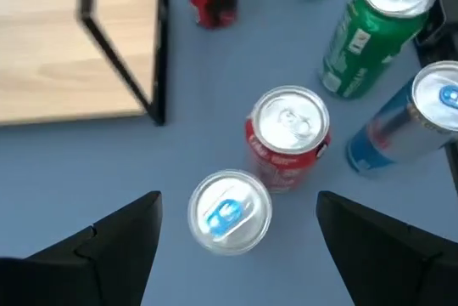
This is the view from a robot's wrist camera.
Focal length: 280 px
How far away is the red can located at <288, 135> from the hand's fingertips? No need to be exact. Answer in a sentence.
The gap between the jaw tips and the red can located at <288, 135> is about 103 mm.

